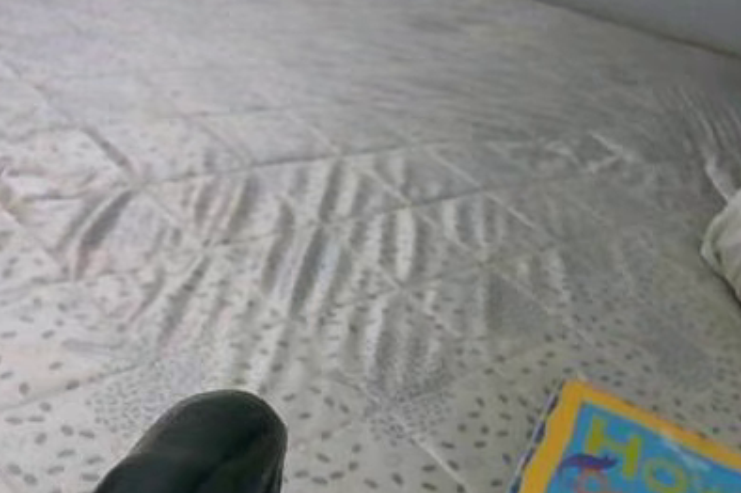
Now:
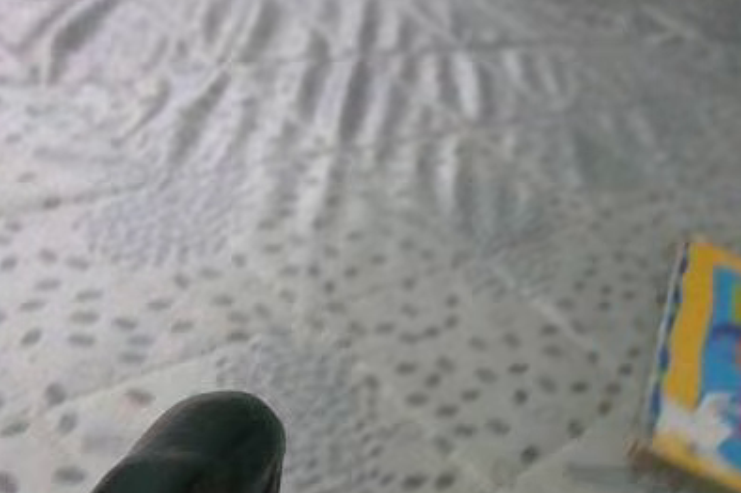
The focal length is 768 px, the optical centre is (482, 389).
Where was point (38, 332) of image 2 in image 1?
[59, 491]
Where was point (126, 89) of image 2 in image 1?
[132, 277]
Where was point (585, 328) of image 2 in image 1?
[460, 464]
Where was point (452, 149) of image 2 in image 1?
[381, 309]
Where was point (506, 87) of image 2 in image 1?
[440, 241]
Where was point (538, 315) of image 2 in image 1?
[424, 455]
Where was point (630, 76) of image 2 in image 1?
[558, 214]
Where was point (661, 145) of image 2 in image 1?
[568, 285]
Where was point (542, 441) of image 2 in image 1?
out of view
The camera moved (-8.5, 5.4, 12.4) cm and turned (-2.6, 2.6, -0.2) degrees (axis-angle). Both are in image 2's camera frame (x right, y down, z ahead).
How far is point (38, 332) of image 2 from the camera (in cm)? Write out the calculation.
Match in image 1: (59, 491)
Lens distortion: small
Without the rotation = (59, 491) rotated by (2.6, -2.6, 0.2) degrees = (14, 456)
Parallax in y = 456 - 332 = 124 px
Pixels from centre = 456 - 389 = 67 px
Depth = (focal length * move down - pixels from centre * move ahead) / parallax = (768 * 5.4 - 67 * 12.4) / 124 = (4147.2 - 830.8) / 124 = 3316.4 / 124 = 26.7 cm
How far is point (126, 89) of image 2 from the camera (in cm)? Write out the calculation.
Match in image 1: (132, 277)
Lens distortion: small
Without the rotation = (132, 277) rotated by (2.6, -2.6, 0.2) degrees = (86, 237)
Parallax in y = 237 - 89 = 148 px
Pixels from centre = 237 - 389 = -152 px
Depth = (focal length * move down - pixels from centre * move ahead) / parallax = (768 * 5.4 - (-152) * 12.4) / 148 = (4147.2 - (-1884.8)) / 148 = 6032 / 148 = 40.8 cm
